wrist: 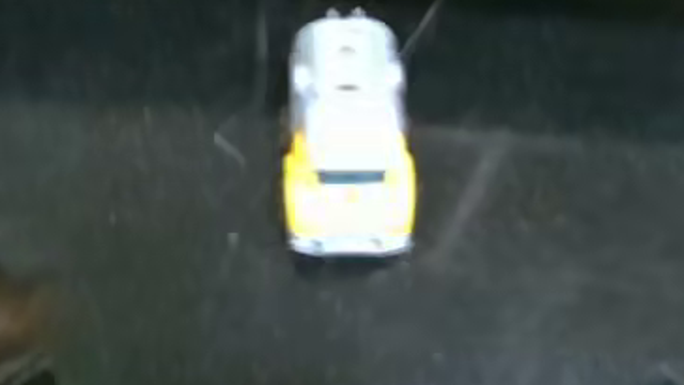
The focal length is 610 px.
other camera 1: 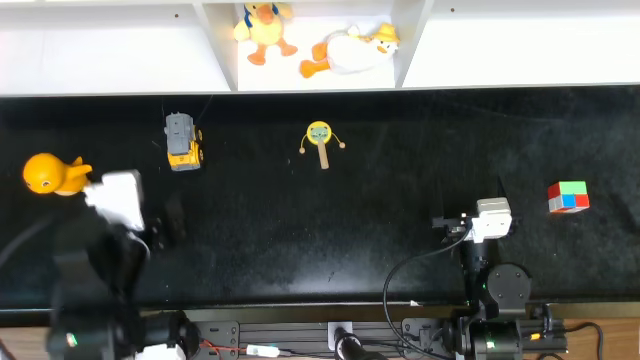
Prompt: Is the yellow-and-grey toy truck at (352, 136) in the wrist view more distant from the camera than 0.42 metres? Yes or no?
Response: no

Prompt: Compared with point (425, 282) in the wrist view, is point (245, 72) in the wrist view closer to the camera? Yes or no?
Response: no

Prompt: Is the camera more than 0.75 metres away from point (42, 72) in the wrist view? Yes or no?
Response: no

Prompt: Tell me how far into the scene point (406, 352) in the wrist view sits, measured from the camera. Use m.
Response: 0.29

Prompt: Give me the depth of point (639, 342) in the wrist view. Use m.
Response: 0.30

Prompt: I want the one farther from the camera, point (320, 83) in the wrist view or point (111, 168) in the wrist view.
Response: point (111, 168) in the wrist view

